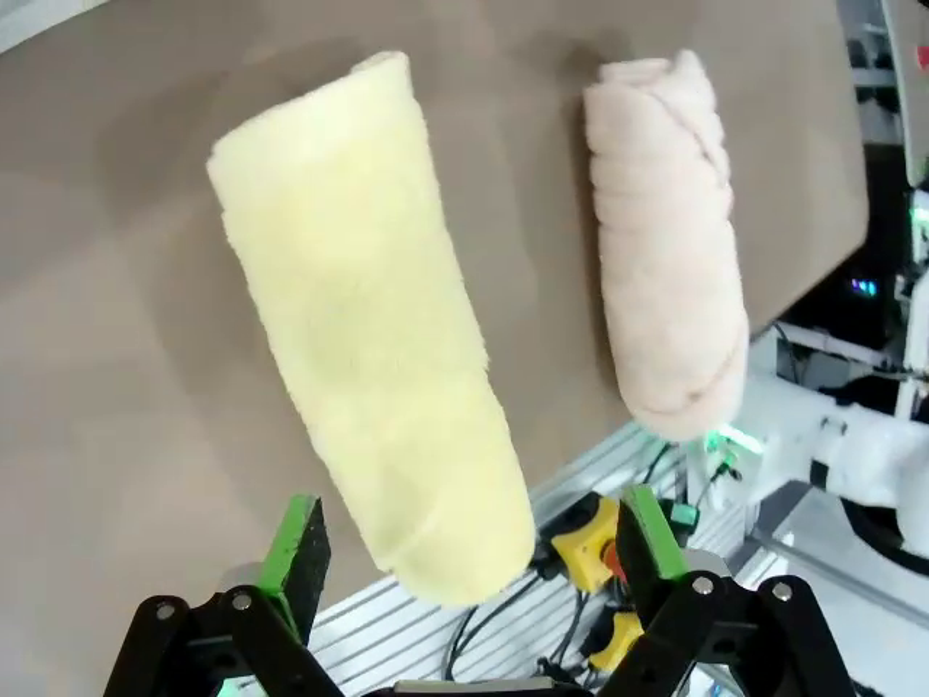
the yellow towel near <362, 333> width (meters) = 0.076
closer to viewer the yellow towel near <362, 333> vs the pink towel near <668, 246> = yellow towel
